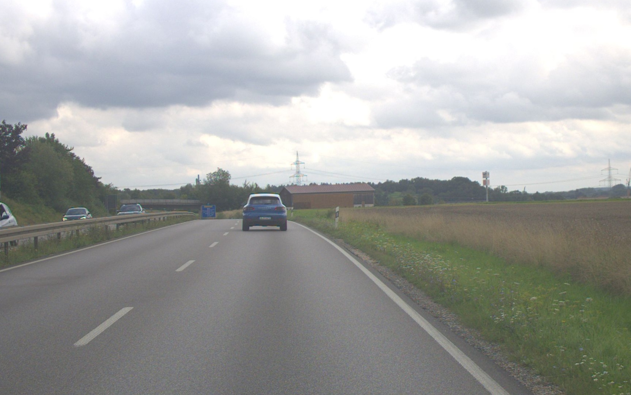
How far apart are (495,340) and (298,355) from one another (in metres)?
2.27

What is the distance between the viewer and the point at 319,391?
9605mm

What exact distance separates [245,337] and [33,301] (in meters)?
5.62

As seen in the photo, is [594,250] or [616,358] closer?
[616,358]

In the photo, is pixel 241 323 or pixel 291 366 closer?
pixel 291 366

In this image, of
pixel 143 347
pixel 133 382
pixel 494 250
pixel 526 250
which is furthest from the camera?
pixel 494 250

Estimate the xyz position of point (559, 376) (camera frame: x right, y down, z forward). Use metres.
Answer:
(2.01, 1.46, 10.40)

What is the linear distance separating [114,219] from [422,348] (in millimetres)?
36630

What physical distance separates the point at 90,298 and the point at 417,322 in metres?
5.71

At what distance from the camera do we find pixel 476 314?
15.4 meters

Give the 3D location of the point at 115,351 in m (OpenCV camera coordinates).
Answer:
(-1.92, 1.46, 12.05)

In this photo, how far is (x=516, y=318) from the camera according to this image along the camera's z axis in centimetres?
1355

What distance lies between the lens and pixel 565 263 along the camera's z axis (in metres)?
24.5

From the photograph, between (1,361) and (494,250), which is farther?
(494,250)

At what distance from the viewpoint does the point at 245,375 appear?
1053 cm

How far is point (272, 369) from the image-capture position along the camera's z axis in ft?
35.6

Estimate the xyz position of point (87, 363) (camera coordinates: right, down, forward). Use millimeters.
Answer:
(-2025, 1460, 11183)

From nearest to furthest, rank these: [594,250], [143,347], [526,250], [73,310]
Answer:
1. [143,347]
2. [73,310]
3. [594,250]
4. [526,250]

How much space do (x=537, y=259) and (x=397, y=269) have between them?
385cm

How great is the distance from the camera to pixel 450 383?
9.97 metres

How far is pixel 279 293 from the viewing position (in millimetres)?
18867

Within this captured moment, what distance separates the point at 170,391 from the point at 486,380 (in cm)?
257

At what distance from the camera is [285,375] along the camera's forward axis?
413 inches
